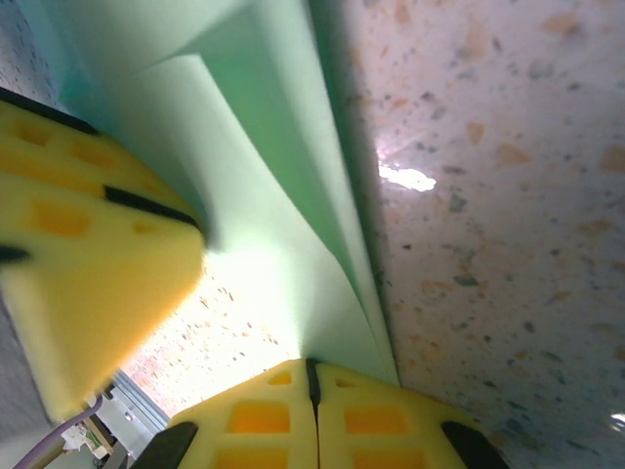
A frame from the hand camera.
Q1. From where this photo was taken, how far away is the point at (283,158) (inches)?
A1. 2.5 in

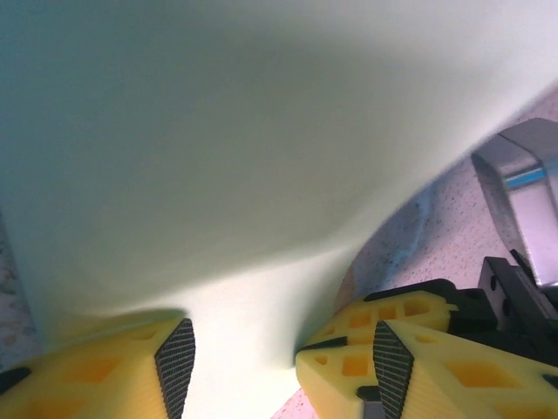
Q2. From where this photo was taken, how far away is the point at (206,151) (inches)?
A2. 3.1 in

